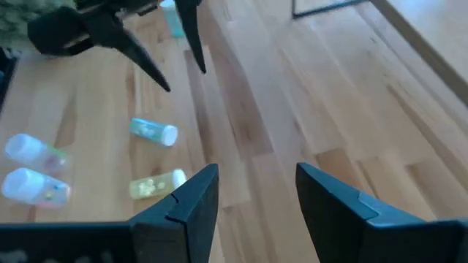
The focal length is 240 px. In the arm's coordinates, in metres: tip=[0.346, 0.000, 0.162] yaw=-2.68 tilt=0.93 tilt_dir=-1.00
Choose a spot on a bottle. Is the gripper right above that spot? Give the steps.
Bottle: at (30, 187)
Going straight down, the gripper lands at: (270, 234)
Offset right in the picture ≈ -0.254 m
Offset up in the picture ≈ 0.040 m
Picture right, in the arm's axes = (cos(yaw), sin(yaw)) = (cos(-2.68), sin(-2.68)) = (-0.895, -0.445)
Picture up, in the arm's axes = (-sin(yaw), cos(yaw)) = (0.445, -0.895)
Move = offset right × picture right + offset up × picture up = -0.254 × (-0.895, -0.445) + 0.040 × (0.445, -0.895) = (0.245, 0.077) m
Target = tip + move = (0.346, 0.000) + (0.245, 0.077) = (0.591, 0.077) m
Length of the move = √(0.245² + 0.077²) = 0.257 m
Lined up (within 0.02 m)? 0.257 ≥ 0.02, so no
